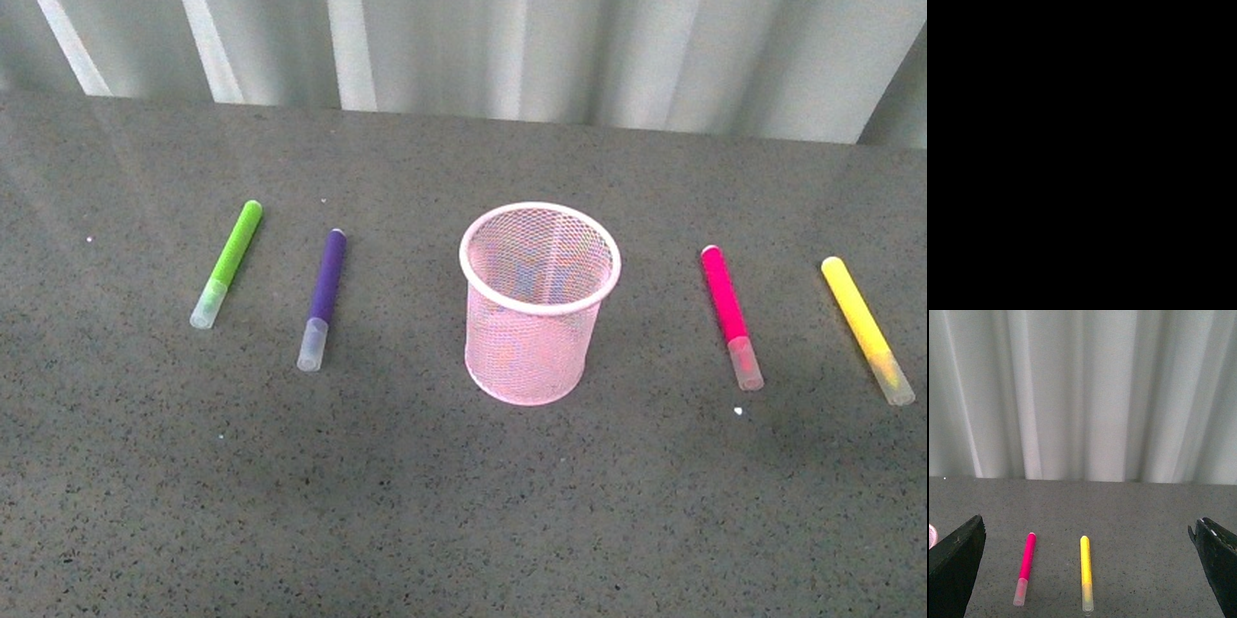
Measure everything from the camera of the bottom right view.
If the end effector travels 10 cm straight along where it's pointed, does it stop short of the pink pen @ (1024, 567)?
Yes

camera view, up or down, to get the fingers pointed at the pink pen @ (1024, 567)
That's a move down.

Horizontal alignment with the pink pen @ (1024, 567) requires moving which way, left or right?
Left, no doubt.

